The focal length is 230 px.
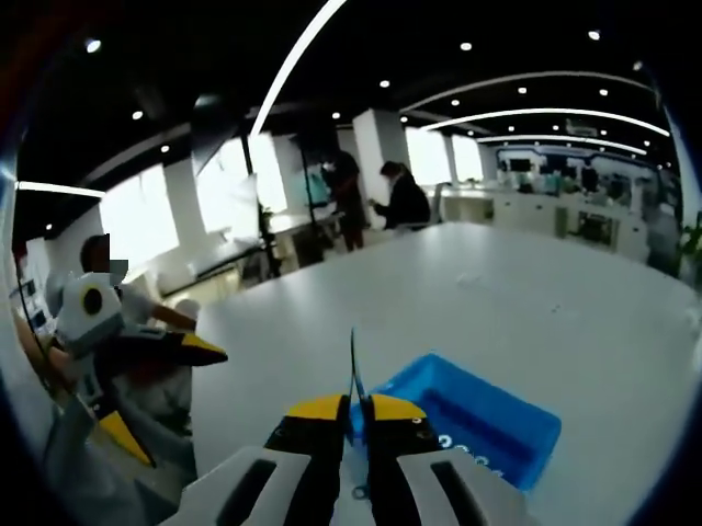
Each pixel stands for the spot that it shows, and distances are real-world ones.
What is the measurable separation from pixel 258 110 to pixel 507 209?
3790 millimetres

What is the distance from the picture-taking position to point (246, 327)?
0.464 m

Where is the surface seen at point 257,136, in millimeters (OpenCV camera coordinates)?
(-1838, -2732, 3506)

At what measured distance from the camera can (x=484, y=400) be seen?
17.8cm

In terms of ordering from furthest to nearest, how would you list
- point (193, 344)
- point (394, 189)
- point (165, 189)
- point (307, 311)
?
point (165, 189) → point (394, 189) → point (307, 311) → point (193, 344)

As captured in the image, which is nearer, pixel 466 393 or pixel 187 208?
pixel 466 393

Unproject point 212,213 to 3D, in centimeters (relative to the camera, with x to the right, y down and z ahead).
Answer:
(-260.3, -123.5, 356.1)

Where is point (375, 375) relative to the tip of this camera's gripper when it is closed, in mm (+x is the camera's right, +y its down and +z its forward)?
(25, 65, 166)

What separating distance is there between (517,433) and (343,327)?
1.070ft

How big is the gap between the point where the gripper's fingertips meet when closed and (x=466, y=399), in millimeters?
146

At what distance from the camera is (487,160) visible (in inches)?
195.44

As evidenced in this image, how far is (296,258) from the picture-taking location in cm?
282.1

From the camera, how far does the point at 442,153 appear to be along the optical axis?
195.35 inches

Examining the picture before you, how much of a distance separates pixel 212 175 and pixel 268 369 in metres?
4.424

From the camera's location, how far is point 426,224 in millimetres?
1934

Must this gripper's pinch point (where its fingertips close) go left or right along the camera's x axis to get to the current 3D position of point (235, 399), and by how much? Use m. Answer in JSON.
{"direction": "left", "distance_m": 0.176}

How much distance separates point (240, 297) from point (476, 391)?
0.639 metres

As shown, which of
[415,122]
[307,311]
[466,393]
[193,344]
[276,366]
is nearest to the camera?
[193,344]

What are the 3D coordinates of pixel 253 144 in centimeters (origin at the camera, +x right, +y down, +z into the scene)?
(-189.1, -257.4, 353.6)

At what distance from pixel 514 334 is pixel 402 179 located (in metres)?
1.803

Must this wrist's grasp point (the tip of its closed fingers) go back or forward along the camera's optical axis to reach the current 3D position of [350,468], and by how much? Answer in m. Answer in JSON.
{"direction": "forward", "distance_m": 0.046}

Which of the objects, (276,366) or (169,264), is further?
(169,264)

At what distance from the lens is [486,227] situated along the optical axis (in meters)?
0.909

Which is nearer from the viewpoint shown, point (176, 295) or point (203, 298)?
point (203, 298)

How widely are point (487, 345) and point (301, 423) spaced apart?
1.023 ft

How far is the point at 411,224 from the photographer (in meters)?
1.911

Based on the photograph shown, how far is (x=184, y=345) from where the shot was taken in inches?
6.58
